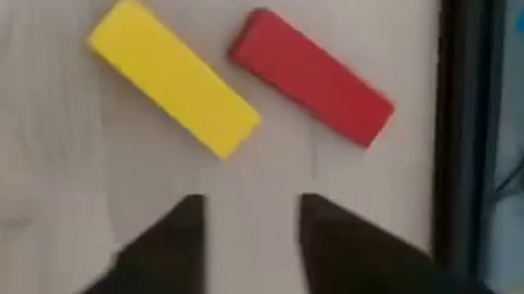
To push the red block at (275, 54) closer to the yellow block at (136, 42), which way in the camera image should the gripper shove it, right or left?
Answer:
left
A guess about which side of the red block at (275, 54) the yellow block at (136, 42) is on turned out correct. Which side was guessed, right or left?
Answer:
left
